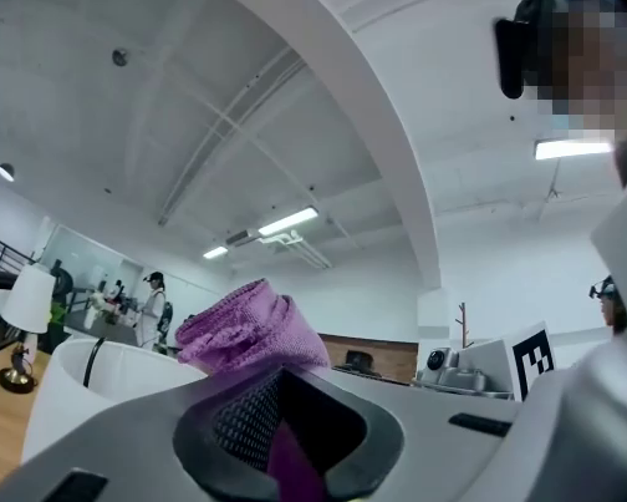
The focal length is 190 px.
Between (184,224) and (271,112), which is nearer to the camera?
(271,112)

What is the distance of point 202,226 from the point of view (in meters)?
4.567

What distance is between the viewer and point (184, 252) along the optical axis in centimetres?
513.6

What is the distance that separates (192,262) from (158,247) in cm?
117.0

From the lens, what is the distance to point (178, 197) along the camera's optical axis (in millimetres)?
3569

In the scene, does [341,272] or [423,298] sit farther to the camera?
[341,272]

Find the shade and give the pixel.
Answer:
[90,385]

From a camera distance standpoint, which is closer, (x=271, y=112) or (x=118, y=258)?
(x=271, y=112)

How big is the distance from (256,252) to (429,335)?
3.657 m

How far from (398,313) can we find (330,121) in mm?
2914

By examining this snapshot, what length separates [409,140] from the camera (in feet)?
3.123

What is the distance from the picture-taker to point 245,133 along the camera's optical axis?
183.7cm

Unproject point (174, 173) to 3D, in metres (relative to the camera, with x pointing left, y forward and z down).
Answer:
(2.708, 3.057, -1.645)

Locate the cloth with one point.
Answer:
(251, 330)

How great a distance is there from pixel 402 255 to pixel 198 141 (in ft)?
12.918

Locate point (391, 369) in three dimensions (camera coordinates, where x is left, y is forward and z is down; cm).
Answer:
(-126.0, 253.2, 177.6)

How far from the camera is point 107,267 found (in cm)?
357.5

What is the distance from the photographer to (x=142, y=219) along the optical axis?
424.7 centimetres

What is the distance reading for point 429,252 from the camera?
1772mm
